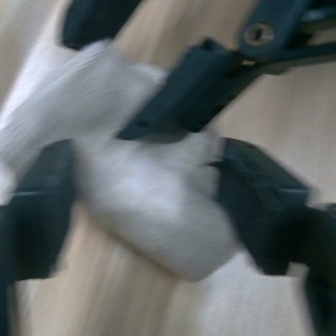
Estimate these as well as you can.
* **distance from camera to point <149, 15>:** 152 millimeters
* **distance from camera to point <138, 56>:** 144 millimeters
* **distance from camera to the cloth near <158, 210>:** 96 millimeters
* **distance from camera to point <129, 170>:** 95 millimeters
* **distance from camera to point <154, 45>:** 148 millimeters
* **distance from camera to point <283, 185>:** 75 millimeters
